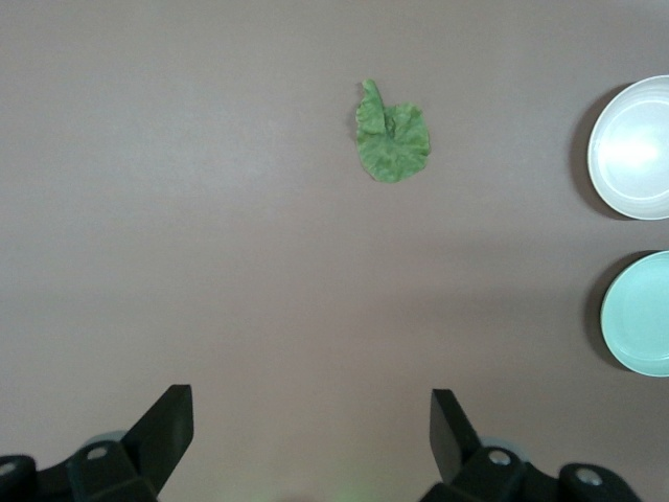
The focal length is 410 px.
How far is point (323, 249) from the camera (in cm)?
62.1
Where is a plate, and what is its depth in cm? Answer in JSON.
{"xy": [628, 149], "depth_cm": 58.2}
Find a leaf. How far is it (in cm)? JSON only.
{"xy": [393, 138], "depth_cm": 59.3}
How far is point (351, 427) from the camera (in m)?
0.67
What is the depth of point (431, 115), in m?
0.59
